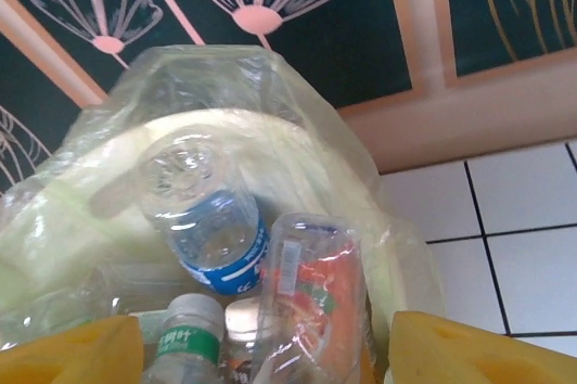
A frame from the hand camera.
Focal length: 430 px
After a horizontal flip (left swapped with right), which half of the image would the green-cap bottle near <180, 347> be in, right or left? right
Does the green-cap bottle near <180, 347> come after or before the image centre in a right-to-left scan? after
